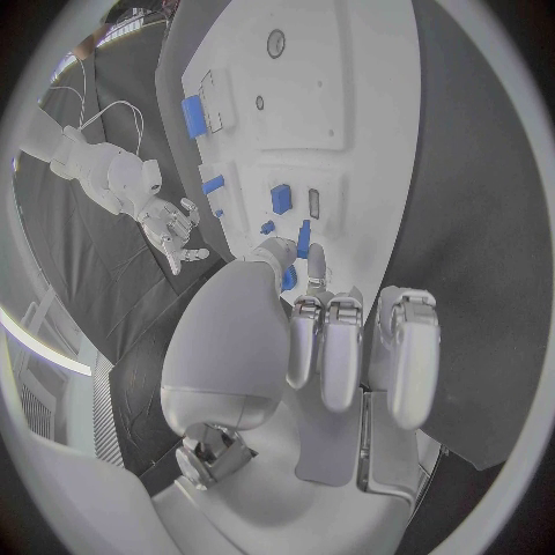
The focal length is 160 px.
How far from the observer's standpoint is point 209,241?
611mm

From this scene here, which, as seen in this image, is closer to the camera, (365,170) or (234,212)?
(365,170)

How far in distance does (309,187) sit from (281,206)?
0.034m

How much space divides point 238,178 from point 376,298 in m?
0.241

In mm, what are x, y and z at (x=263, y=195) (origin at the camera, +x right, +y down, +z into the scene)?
(-22, -88, 196)

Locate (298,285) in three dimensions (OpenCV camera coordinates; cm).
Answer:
(3.1, 0.8, 25.4)

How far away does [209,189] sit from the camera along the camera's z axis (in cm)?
23.2

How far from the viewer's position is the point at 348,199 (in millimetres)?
124

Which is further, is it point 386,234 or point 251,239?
point 251,239

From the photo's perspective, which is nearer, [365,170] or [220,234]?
[365,170]

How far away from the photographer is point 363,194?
0.111 meters

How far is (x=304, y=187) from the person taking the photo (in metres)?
0.142

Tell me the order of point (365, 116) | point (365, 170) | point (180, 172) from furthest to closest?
1. point (180, 172)
2. point (365, 170)
3. point (365, 116)

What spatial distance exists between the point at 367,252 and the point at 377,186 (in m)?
0.052

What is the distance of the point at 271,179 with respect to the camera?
16.9cm

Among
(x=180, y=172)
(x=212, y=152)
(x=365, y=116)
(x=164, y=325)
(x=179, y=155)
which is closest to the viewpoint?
(x=365, y=116)

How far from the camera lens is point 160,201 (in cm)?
27.2

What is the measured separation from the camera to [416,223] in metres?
0.090

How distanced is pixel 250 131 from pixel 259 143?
0.030 metres

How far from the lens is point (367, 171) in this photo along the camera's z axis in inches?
3.91

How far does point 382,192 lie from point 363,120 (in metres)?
0.045

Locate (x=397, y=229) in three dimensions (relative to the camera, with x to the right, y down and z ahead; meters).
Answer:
(0.094, -0.031, 0.102)

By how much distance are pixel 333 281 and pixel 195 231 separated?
1227 millimetres
